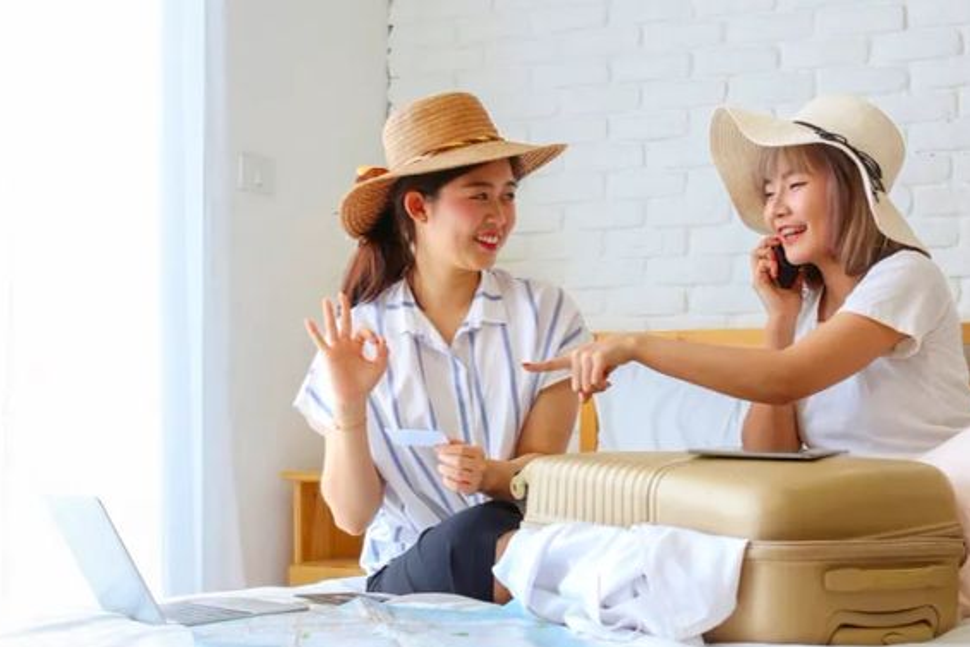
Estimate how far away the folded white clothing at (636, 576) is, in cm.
141.7
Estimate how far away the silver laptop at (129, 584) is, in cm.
157.6
